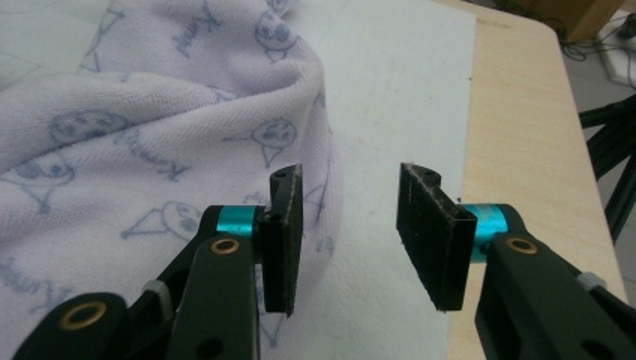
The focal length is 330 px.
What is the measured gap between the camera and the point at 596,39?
1699 millimetres

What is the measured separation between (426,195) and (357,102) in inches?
5.92

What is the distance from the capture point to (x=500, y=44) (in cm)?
33.8

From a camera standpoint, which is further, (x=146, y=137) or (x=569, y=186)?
(x=569, y=186)

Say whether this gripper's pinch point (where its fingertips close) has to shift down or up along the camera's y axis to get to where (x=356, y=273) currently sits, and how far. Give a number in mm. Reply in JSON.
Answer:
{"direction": "down", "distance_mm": 35}

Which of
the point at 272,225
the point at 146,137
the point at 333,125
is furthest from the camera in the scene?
the point at 333,125

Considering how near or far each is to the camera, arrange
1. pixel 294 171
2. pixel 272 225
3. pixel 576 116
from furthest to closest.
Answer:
pixel 576 116
pixel 294 171
pixel 272 225

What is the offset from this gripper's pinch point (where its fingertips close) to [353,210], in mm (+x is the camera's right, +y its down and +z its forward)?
(10, 7, 57)

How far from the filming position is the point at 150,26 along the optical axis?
0.19m

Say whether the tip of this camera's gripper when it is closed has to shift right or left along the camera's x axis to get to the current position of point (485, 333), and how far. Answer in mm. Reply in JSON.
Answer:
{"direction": "right", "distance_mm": 28}

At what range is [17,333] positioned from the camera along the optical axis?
0.324 feet

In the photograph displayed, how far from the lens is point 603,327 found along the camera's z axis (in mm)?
48

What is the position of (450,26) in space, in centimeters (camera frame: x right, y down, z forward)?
(12.7, -14.7, 30.8)

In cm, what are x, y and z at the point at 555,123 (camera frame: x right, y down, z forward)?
(19.4, -4.6, 26.3)

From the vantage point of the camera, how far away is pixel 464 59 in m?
0.28

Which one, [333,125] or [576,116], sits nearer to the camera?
[333,125]

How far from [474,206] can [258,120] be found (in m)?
0.11

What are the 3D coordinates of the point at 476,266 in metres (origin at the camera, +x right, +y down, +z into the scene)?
(0.080, 0.043, 0.163)

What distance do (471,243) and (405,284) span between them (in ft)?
0.28

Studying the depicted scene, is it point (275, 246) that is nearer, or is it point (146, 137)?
point (275, 246)

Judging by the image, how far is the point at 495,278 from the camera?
0.07 metres

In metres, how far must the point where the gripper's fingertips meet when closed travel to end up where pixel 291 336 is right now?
0.06

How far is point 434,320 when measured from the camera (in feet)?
0.47

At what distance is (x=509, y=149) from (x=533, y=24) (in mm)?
247

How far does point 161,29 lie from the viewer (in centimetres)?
19.5

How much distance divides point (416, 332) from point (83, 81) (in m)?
0.20

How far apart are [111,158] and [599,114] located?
1.17 m
